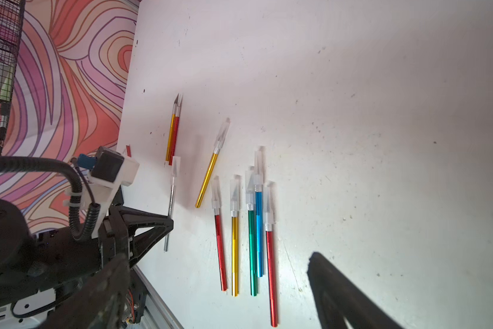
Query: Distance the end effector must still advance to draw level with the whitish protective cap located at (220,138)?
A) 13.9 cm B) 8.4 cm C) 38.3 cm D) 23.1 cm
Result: D
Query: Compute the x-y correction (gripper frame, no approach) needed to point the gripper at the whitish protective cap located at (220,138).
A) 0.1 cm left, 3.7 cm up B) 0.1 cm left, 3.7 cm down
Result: B
